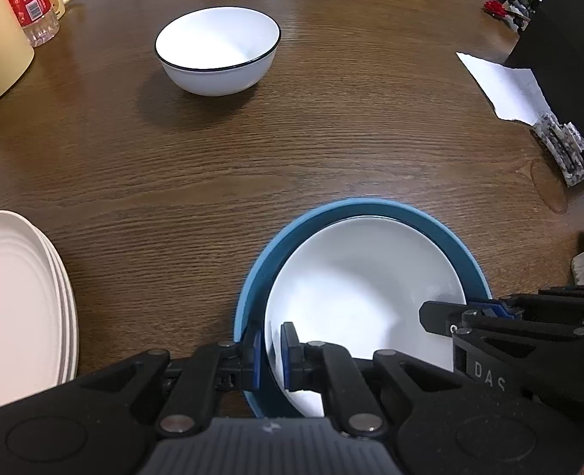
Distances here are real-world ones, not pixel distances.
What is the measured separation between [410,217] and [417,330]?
0.226 ft

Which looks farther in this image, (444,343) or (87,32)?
(87,32)

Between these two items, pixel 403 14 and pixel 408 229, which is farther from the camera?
pixel 403 14

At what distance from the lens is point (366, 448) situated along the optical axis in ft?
0.164

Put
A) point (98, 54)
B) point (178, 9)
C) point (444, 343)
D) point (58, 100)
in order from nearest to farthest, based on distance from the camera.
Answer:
point (444, 343), point (58, 100), point (98, 54), point (178, 9)

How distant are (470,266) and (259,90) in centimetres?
25.2

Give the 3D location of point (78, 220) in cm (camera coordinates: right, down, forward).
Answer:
(-18.1, -1.7, 23.1)

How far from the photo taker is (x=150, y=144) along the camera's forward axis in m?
0.265

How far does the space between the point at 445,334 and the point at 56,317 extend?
0.254 metres

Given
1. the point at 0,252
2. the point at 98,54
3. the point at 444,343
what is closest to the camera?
the point at 444,343

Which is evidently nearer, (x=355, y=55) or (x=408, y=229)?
(x=408, y=229)

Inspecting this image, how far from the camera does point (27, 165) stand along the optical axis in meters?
0.245

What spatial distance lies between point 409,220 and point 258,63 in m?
0.178

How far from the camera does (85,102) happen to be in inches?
11.04

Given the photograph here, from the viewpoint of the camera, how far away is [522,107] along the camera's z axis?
14.23 inches

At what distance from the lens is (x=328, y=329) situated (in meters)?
0.185

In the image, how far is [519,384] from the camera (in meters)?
0.070

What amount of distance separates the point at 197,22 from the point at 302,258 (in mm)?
274

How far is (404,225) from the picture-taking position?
17.1 centimetres

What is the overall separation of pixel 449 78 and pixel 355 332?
360 mm

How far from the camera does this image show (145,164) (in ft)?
0.840

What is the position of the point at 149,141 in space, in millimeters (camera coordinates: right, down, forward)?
(-130, -90, 266)

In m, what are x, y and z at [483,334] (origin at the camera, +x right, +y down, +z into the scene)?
(0.075, 0.036, 0.104)
